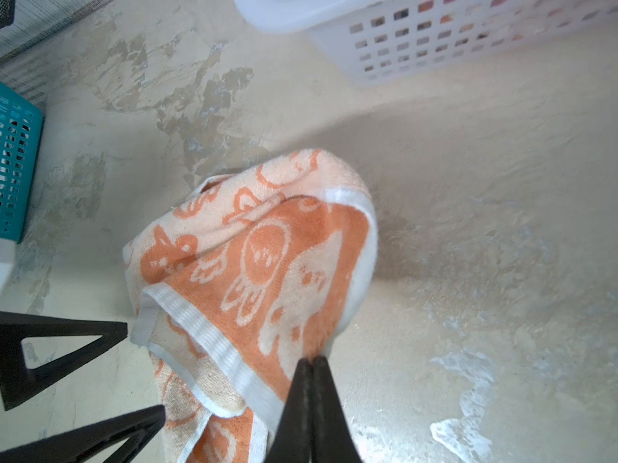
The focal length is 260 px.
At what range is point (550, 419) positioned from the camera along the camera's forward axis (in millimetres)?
138

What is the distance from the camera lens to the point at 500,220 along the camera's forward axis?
15.9 cm

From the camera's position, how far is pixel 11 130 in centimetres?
35.8

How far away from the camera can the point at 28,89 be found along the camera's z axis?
436 mm

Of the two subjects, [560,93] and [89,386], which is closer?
[560,93]

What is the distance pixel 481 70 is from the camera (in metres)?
0.175

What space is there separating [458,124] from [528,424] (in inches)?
6.72

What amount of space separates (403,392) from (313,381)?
11.5 cm

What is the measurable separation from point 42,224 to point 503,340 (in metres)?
0.518

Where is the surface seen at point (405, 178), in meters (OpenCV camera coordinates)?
(0.068, -0.035, 0.184)

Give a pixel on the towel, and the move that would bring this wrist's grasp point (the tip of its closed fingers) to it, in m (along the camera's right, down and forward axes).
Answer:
(266, 261), offset (-0.028, -0.031, 0.078)

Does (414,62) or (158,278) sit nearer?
(414,62)

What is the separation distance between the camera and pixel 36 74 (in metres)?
0.433

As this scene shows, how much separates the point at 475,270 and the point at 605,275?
0.060 metres

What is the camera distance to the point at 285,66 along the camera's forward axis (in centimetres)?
23.9

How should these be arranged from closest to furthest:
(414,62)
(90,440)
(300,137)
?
(90,440) → (414,62) → (300,137)

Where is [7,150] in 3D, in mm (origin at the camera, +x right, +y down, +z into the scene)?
(-402, -102, 352)

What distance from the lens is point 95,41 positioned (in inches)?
14.83
